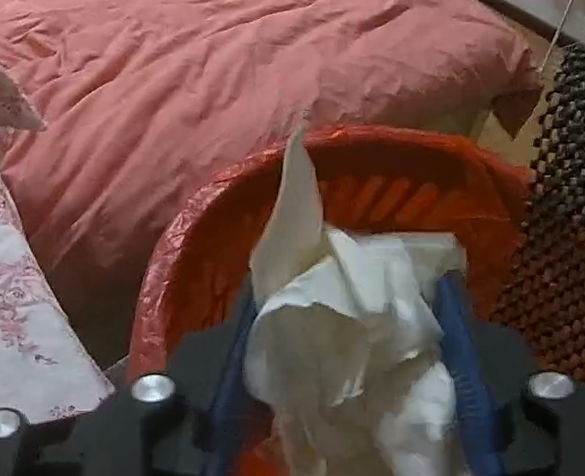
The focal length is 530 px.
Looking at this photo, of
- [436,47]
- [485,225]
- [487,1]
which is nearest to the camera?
[485,225]

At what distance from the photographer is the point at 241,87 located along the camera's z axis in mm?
746

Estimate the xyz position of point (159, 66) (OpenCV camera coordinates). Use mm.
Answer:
(-207, -255, 756)

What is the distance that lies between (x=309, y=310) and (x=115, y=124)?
62.3 cm

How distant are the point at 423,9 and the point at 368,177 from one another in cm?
83.0

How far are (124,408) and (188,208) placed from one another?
0.198 meters

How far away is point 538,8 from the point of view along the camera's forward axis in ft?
6.840

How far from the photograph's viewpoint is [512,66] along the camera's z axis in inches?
40.46

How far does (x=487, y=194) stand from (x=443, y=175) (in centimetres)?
3.2

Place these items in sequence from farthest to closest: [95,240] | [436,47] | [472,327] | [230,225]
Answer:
[436,47] → [95,240] → [230,225] → [472,327]

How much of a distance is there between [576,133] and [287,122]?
56.7 cm

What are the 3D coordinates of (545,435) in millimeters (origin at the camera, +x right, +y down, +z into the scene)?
(37, 32, 70)

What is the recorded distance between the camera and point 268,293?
11.2 cm

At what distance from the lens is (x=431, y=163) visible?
1.077ft

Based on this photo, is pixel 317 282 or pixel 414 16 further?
pixel 414 16

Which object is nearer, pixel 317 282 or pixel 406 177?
pixel 317 282

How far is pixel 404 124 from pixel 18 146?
599mm

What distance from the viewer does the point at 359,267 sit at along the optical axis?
108 millimetres

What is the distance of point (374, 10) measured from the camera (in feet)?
3.151

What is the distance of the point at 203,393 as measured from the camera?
0.085m

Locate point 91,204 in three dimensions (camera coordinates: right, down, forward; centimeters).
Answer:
(-23.4, -3.3, 58.2)

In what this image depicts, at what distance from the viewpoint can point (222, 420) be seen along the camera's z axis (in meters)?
0.081
